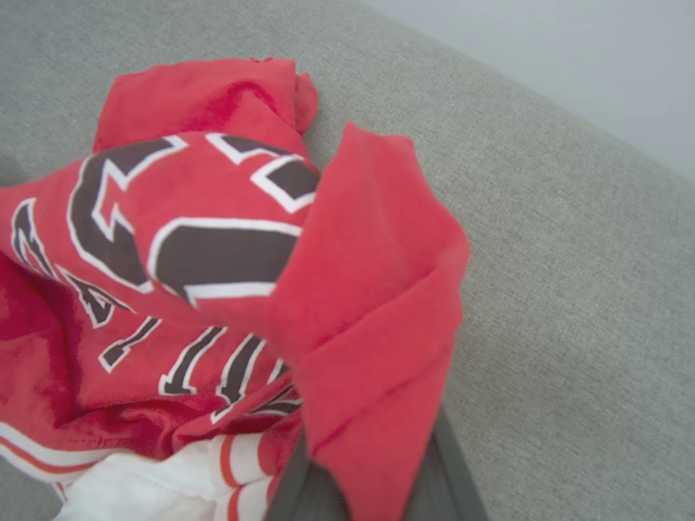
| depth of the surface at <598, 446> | 0.160 metres. |
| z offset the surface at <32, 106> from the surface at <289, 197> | 0.154 metres. |
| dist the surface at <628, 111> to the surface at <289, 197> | 0.449 metres. |
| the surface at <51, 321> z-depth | 0.148 metres. |
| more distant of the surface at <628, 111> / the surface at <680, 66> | The surface at <628, 111>. |
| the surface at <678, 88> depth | 0.325 metres. |
